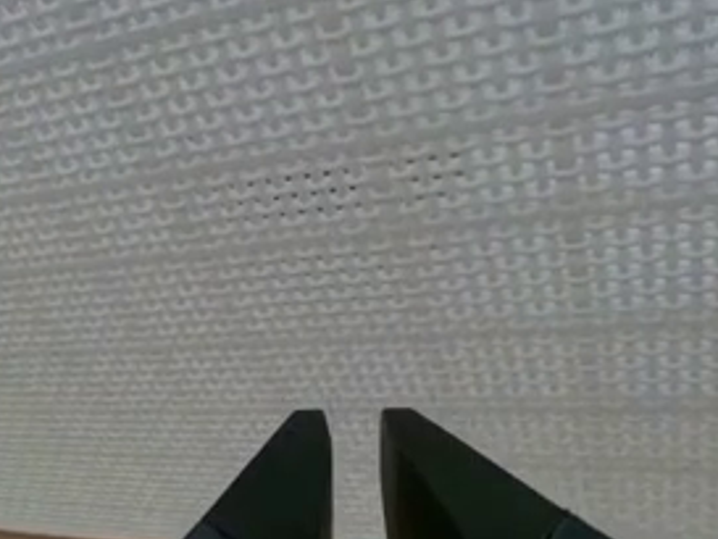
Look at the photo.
3D distance between pixel column 514, row 411 and pixel column 674, row 500 - 0.04 meters
pixel column 161, row 516 depth estimate - 0.24 meters
depth to pixel column 514, row 411 - 0.17 meters
pixel column 674, row 500 vs pixel column 243, row 490 closest - pixel column 243, row 490
closer one (pixel column 650, row 479, pixel column 230, row 508) - pixel column 230, row 508
